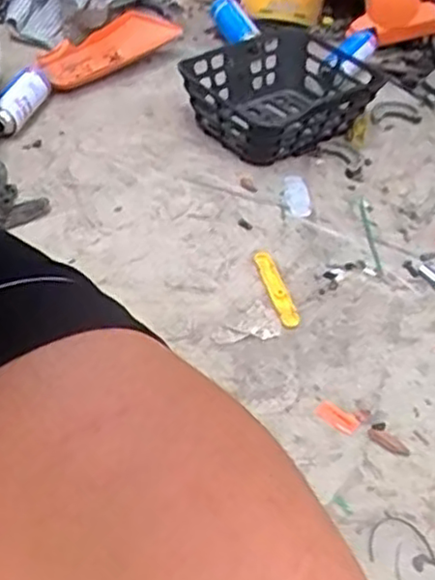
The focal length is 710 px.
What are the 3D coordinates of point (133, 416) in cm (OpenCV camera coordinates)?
(-2.6, 3.9, 21.6)

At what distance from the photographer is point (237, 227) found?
1103mm

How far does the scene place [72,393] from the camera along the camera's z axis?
22.4 cm

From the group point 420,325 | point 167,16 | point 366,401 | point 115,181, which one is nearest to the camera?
point 366,401

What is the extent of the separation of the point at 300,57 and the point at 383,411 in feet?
2.412

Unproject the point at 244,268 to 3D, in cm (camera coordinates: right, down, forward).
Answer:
(3.8, -3.1, 104.8)

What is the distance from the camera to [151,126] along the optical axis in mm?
1264

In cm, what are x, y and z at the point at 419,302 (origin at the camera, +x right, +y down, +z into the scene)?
(29.5, 1.9, 106.5)

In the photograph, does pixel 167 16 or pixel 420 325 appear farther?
pixel 167 16

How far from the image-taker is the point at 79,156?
121.3 cm

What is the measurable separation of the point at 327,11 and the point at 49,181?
2.420ft

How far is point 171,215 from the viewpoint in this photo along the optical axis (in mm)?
1113

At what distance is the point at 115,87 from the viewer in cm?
134.1

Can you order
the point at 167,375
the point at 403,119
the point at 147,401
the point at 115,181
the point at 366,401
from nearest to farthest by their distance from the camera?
the point at 147,401 < the point at 167,375 < the point at 366,401 < the point at 115,181 < the point at 403,119

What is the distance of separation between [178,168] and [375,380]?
497 millimetres

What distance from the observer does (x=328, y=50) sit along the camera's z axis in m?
1.300

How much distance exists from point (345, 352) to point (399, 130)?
47.5 cm

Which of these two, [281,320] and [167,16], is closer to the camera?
[281,320]

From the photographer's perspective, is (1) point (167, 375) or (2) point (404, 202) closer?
(1) point (167, 375)

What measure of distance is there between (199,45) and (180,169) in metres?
0.394

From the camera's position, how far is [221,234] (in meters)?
1.097

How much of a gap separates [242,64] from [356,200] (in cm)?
36.0

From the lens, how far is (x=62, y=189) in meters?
1.135
